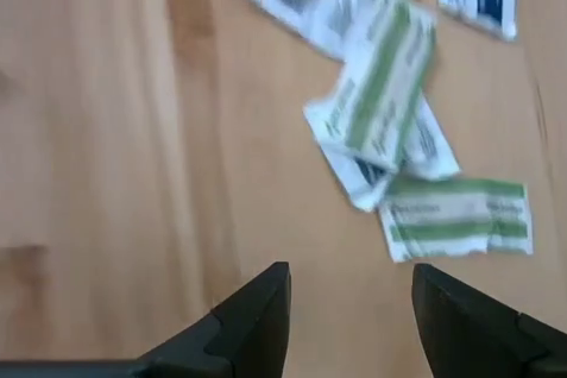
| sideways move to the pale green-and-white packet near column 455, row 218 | Right 0.05 m |
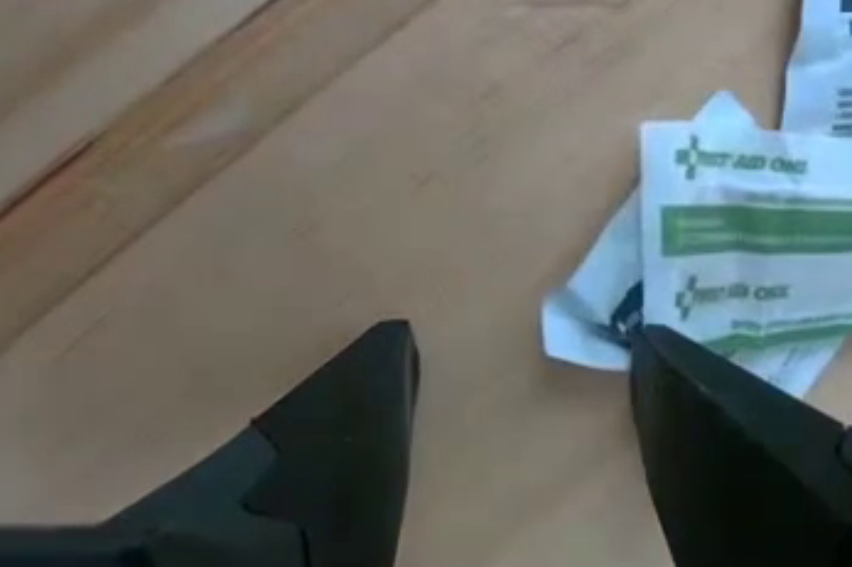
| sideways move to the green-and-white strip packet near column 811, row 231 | Right 0.05 m |
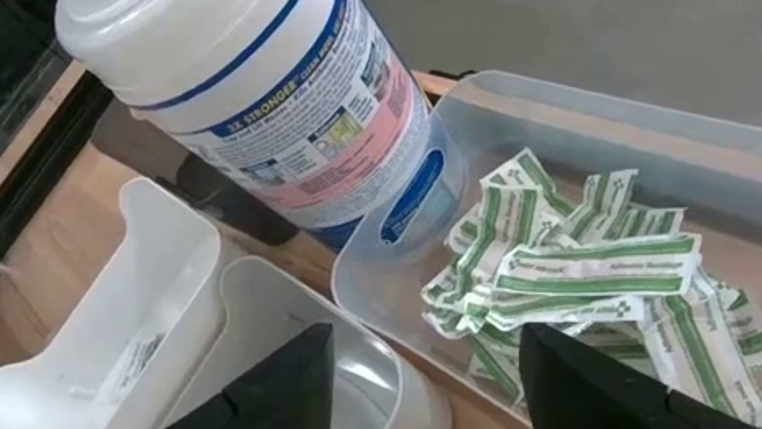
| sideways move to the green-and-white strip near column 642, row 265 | Right 0.09 m |
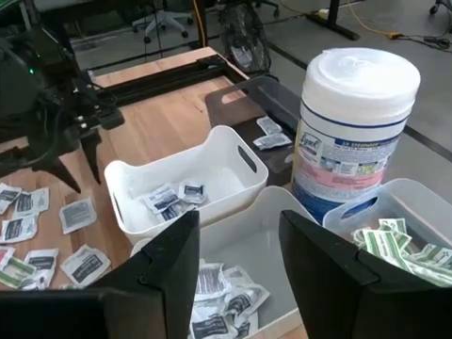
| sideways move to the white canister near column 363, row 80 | Right 0.13 m |
